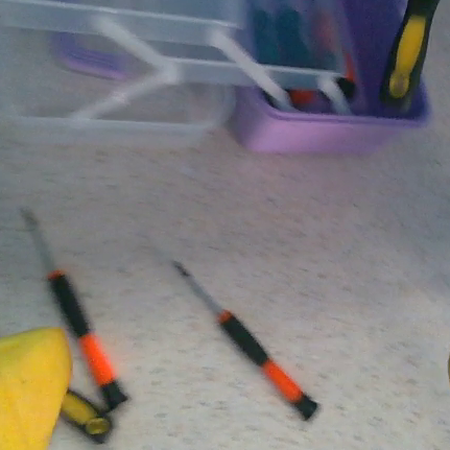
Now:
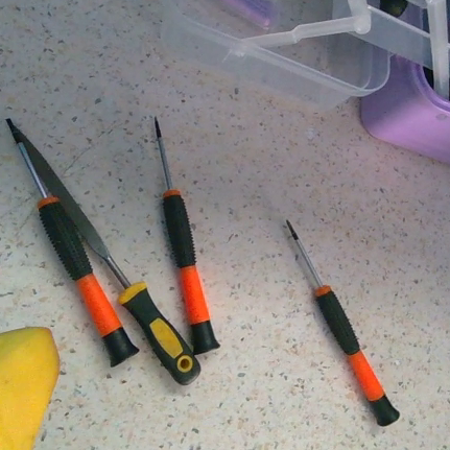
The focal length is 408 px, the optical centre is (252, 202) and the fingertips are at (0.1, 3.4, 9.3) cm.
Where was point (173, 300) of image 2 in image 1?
[81, 368]
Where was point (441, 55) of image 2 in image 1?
[260, 77]
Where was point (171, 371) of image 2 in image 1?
[88, 434]
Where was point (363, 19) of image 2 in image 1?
[169, 72]
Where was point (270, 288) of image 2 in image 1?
[174, 328]
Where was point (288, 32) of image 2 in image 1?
[116, 98]
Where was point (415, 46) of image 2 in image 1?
[235, 75]
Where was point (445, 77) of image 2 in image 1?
[278, 92]
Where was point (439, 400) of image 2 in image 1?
[364, 379]
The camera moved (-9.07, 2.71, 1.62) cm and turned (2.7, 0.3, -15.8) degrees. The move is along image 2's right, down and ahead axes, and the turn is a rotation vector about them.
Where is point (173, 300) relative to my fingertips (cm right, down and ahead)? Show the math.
In image 1: (81, 368)
Lens distortion: small
Corrected for the turn = (81, 368) rotated by (-2.7, -0.3, 15.8) degrees = (33, 336)
Parallax in x = 33 - 173 = -140 px
Pixels from centre = 33 - 252 = -219 px
Depth = (focal length * move right - pixels from centre * move ahead) / parallax = (408 * (-9.07) - (-219) * 1.62) / (-140) = (-3700.56 - (-354.78)) / (-140) = -3345.78 / (-140) = 23.9 cm
Right of the camera = (x - centre x) * depth / focal length = (173 - 252) * 23.9 / 408 = -4.6 cm
Down from the camera = (y - centre y) * depth / focal length = (300 - 202) * 23.9 / 408 = 5.7 cm
Offset = (right, down, depth) - fingertips = (-4.6, 5.7, 23.9) - (0.1, 3.4, 9.3) = (-4.7, 2.3, 14.6) cm
Between the fingers? no
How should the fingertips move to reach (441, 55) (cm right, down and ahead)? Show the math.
In image 1: (260, 77)
Lens distortion: small
Corrected for the turn = (260, 77) rotated by (-2.7, -0.3, 15.8) degrees = (288, 104)
Parallax in x = 288 - 441 = -153 px
Pixels from centre = 288 - 252 = 36 px
Depth = (focal length * move right - pixels from centre * move ahead) / parallax = (408 * (-9.07) - 36 * 1.62) / (-153) = (-3700.56 - 58.32) / (-153) = -3758.88 / (-153) = 24.6 cm
Right of the camera ~ 11.5 cm
Down from the camera ~ -9.0 cm
Offset = (right, down, depth) - fingertips = (11.5, -9.0, 24.6) - (0.1, 3.4, 9.3) = (11.4, -12.4, 15.3) cm
Between the fingers? no
